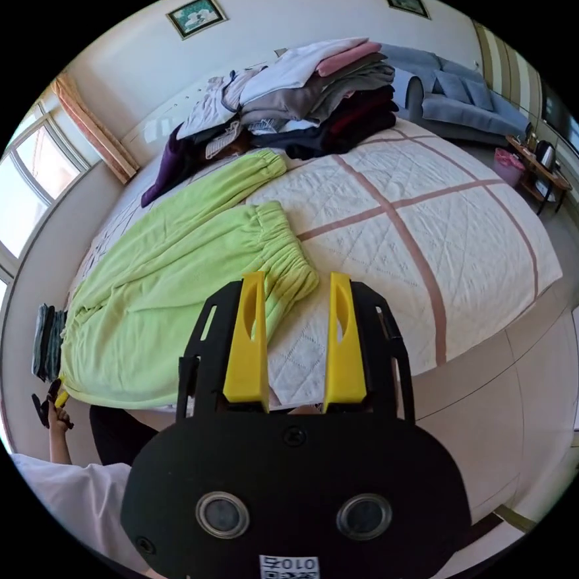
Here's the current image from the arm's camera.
Prompt: Measure the straight-line distance from the point at column 349, row 266 to the point at column 249, row 438. In centimeters, please.
Response: 16.6

Prompt: Which has the larger distance to the camera, the point at column 363, row 194 or the point at column 137, row 321?
Response: point at column 137, row 321

Prompt: For this image, is the camera closer to the point at column 349, row 266 or not, when compared with the point at column 249, row 438? Reply YES or NO.
Response: NO

Prompt: Is the separation between the point at column 177, row 246 and the camera under 51 cm? Reply YES or NO.
Response: YES

